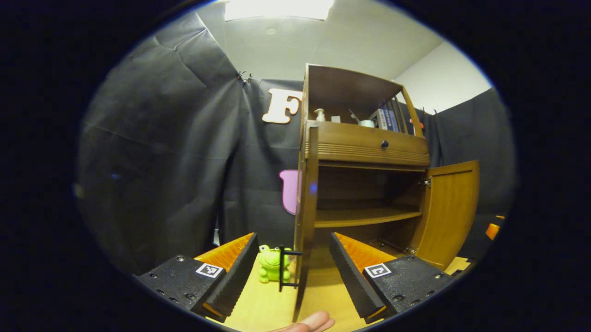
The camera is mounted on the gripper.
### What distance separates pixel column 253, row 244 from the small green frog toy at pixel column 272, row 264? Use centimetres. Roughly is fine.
45

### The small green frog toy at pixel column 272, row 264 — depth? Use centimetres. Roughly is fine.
44

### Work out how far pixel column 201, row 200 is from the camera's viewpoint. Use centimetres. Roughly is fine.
46

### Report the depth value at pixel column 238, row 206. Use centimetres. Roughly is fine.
70

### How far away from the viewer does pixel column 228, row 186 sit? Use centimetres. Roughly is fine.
67

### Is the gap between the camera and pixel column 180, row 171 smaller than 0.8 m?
Yes.

